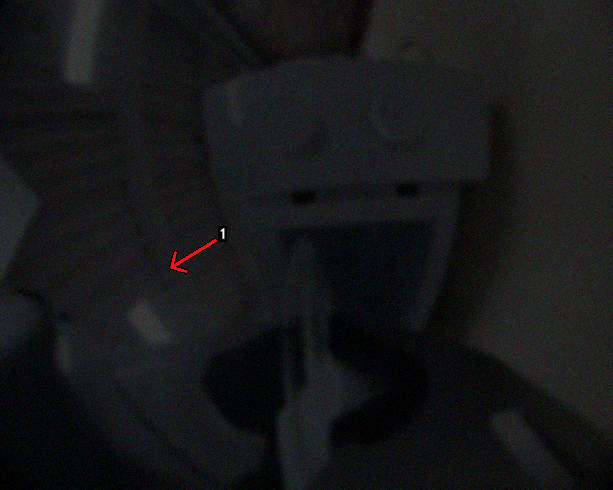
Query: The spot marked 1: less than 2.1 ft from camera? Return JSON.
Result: {"value": false}
